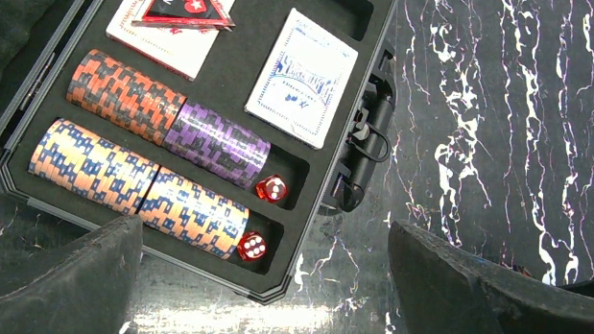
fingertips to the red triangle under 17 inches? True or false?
true
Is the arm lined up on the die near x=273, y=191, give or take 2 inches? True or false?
false
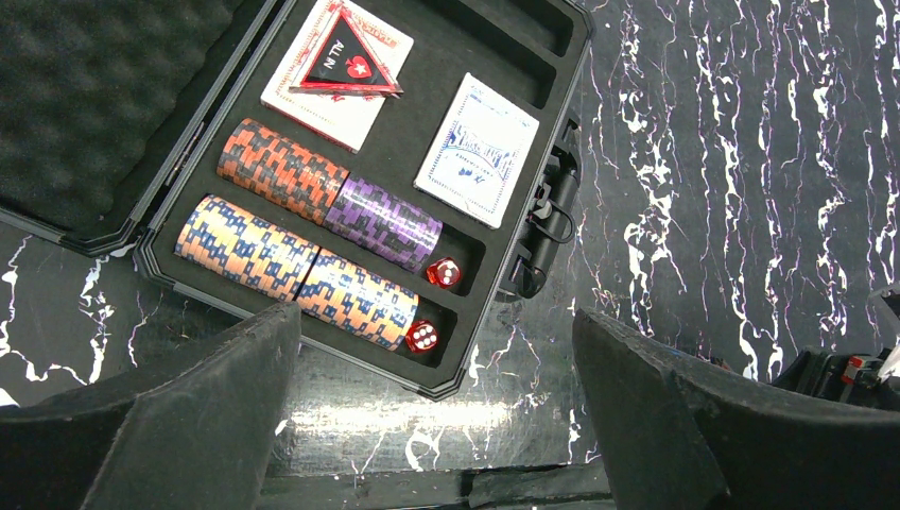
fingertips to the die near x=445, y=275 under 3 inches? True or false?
false
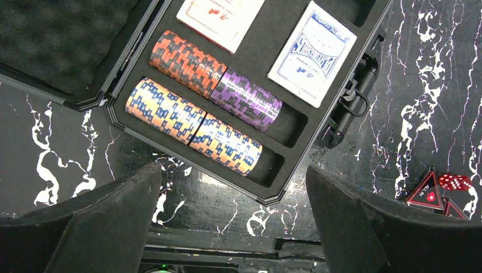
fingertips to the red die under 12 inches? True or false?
false
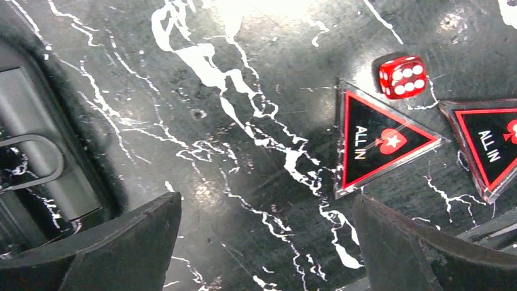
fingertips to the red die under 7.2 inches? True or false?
true
